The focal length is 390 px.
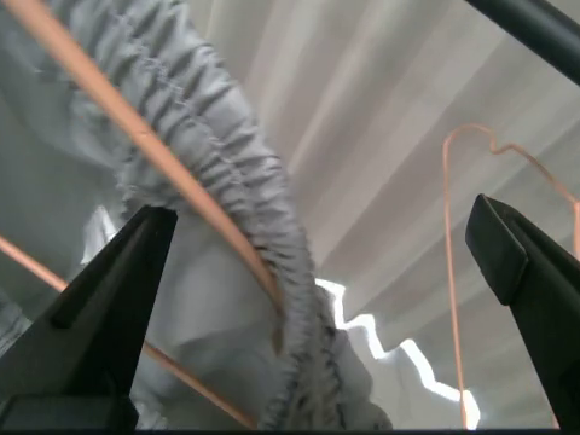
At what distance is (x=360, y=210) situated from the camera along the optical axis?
1173mm

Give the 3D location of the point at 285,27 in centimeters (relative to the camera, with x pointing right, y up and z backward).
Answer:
(-1.1, 50.1, -103.3)

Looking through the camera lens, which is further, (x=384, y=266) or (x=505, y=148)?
(x=384, y=266)

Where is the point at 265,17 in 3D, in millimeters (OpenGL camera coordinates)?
(-66, 537, -1054)

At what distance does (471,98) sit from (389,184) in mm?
303

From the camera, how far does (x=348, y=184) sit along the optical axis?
115.9 cm

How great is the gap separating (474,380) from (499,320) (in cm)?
28.3

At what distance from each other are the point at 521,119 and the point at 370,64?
1.185 ft

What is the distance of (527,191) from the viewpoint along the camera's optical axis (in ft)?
2.89

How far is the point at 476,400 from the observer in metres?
1.31

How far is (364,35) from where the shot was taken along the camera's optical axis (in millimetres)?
929

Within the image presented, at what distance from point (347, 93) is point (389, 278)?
552mm

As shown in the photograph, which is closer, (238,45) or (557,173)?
(557,173)

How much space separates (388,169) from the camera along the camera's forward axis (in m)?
1.06

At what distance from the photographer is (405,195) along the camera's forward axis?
1.06m

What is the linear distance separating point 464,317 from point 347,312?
38.9 centimetres

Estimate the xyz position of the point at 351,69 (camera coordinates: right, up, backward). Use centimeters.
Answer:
(15.4, 37.3, -98.9)

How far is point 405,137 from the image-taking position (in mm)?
988

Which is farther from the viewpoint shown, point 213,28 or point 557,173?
point 213,28

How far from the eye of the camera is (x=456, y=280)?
42.12 inches

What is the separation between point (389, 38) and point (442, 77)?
0.15 meters
